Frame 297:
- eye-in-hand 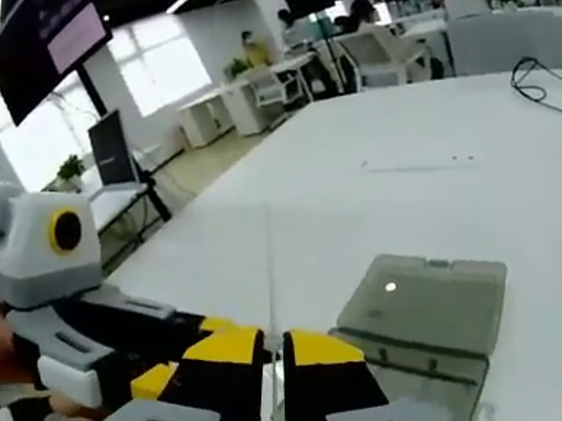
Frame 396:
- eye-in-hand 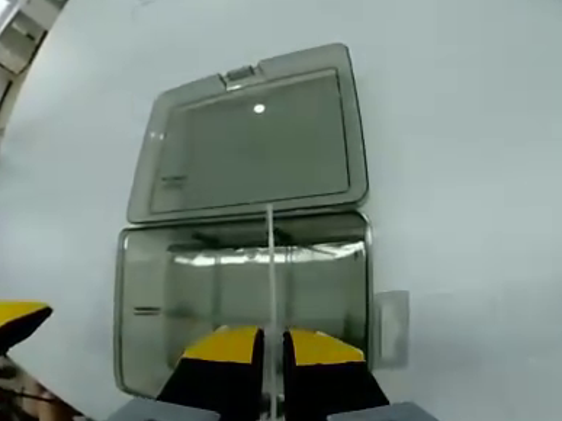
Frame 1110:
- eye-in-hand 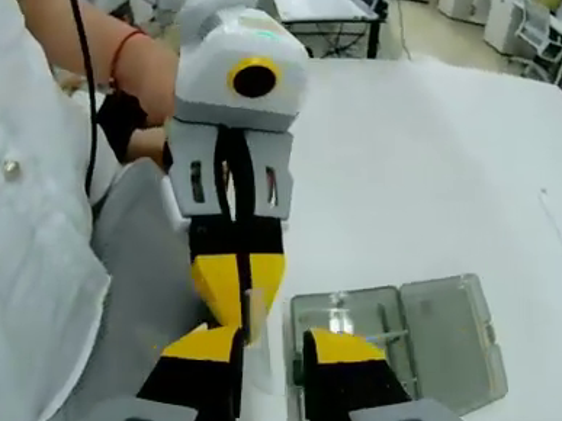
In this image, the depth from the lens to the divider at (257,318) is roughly 5.8 inches.
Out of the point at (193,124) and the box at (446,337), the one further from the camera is the box at (446,337).
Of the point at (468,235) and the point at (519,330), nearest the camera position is the point at (519,330).
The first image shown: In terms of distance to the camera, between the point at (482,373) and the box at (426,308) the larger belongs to the box at (426,308).
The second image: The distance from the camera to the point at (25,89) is 20.9 inches.
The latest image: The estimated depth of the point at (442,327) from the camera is 11.7 inches.
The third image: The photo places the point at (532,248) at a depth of 14.6 inches.
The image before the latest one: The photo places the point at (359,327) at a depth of 6.7 inches.
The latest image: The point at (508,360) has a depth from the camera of 10.9 inches.
